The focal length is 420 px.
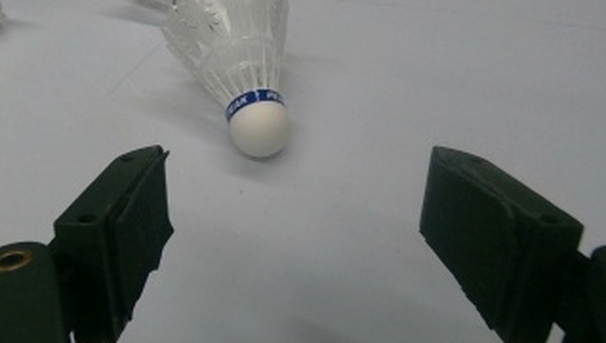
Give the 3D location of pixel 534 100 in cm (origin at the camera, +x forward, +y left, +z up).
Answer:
(20.9, -11.0, 3.4)

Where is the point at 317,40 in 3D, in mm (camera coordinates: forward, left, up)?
(246, -8, 77)

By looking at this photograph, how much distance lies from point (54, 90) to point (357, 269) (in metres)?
0.190

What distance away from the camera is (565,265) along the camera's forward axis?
0.072m

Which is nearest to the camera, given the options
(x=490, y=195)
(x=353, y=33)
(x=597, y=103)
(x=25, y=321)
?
(x=25, y=321)

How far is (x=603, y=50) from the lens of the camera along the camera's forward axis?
0.779 ft

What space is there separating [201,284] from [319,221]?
0.049 meters

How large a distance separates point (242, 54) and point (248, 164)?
0.047 meters

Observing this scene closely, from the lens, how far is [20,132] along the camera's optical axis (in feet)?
0.637

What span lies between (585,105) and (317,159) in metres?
0.131

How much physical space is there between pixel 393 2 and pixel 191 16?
15.5cm

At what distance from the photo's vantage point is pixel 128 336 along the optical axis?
0.128m

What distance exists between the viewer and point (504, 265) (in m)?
0.076

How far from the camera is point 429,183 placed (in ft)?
0.325

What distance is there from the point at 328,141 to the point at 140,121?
9.4 centimetres

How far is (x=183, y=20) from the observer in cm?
17.6

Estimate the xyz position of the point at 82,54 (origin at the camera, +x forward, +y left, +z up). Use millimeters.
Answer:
(242, 136, 73)

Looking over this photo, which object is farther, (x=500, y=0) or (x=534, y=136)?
(x=500, y=0)

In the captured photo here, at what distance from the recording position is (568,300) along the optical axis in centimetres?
7.2

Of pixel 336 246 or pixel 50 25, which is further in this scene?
pixel 50 25

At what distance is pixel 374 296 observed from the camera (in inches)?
5.48

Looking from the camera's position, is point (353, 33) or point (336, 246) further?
point (353, 33)

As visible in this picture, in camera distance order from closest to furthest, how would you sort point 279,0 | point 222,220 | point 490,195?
1. point 490,195
2. point 222,220
3. point 279,0
